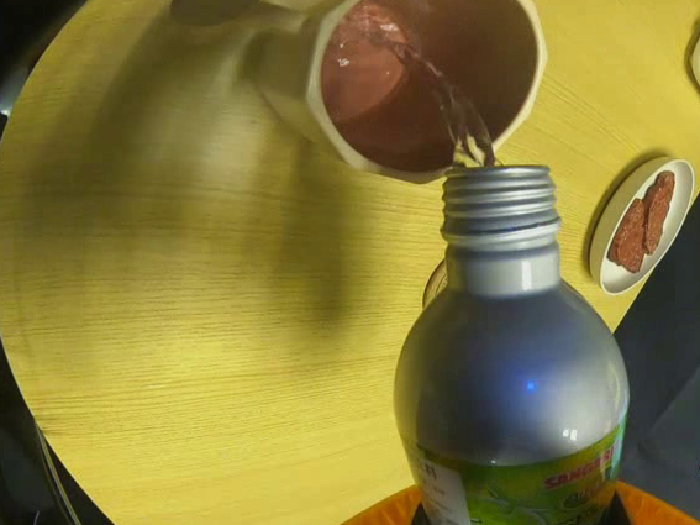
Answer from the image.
Point to the silver metal bottle, then give the depth in centimetres. Don't guess: give "absent" if it isn't shown.
Answer:
(510, 373), 7 centimetres
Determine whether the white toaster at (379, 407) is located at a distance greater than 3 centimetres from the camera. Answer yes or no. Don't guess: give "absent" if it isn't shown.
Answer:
absent
Find the wooden table and give the pixel. Don't guess: give "absent" if it isn't shown.
Answer:
(195, 337)
